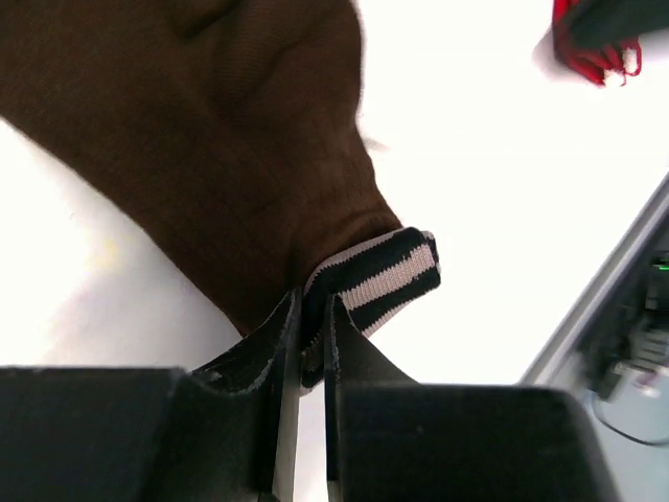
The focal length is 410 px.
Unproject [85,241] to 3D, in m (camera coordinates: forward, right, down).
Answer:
(0.118, -0.072, -0.004)

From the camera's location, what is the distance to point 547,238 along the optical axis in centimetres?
25.5

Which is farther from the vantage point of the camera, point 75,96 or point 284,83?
point 284,83

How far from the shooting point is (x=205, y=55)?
127 mm

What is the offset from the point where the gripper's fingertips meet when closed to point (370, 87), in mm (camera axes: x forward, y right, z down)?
(17, 21, -85)

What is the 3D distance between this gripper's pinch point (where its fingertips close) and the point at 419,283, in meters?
0.04

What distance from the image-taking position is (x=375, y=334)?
18.6 cm

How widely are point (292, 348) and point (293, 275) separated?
5.6 centimetres

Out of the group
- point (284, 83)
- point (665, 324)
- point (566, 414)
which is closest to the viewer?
point (566, 414)

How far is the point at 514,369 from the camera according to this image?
0.26 metres

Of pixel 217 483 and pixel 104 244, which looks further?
pixel 104 244

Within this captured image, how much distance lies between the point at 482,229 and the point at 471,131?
0.169ft

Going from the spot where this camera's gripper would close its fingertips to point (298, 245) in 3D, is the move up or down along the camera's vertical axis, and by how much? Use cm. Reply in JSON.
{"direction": "up", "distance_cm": 2.1}

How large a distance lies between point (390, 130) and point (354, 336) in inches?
4.13

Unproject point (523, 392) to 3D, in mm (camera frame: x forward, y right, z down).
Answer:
(34, 16, 12)

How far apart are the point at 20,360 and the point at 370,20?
6.59 inches

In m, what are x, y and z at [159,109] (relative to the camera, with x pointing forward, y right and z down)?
(0.121, -0.051, -0.043)

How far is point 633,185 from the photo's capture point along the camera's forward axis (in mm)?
315

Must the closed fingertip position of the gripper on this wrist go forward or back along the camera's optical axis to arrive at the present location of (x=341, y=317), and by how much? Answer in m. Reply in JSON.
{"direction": "back", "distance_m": 0.032}

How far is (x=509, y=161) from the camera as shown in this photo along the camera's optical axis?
22.4cm

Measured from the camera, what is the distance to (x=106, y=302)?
4.87 inches

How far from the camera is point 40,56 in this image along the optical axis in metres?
0.10

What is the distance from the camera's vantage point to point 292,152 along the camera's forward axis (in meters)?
0.14

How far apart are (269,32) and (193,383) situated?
128 millimetres

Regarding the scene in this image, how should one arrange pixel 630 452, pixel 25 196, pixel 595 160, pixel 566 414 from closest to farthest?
pixel 566 414 < pixel 25 196 < pixel 595 160 < pixel 630 452

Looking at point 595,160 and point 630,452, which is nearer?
point 595,160

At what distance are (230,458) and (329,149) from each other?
11.9cm
